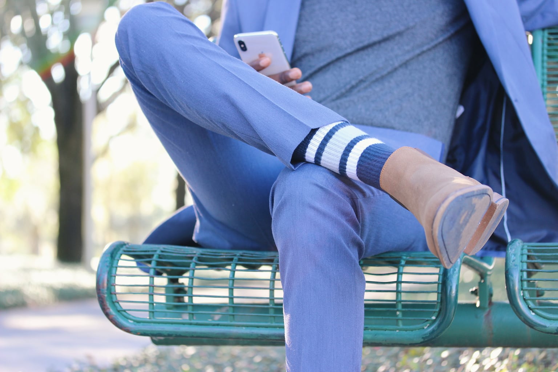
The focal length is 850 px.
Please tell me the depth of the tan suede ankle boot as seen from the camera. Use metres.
1.19 m from the camera.

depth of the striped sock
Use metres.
1.31 m or so.

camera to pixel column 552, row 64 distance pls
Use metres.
I'd say 1.95 m.

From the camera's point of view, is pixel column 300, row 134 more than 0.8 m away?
Yes.

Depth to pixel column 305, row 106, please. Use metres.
Depth: 1.36 m.

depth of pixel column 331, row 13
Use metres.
The camera is 1.82 m from pixel column 331, row 13.

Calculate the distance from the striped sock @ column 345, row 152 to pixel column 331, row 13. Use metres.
About 0.60 m apart.

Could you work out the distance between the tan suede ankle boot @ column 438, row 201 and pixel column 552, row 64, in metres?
Looks like 0.91 m.

